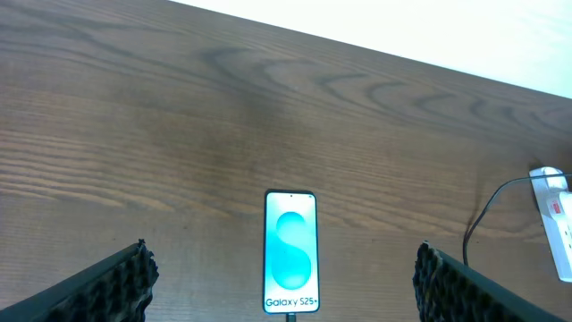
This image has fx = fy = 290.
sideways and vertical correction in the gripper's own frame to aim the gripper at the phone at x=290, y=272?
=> right 4mm, down 232mm
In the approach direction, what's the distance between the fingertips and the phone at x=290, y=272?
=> 212mm
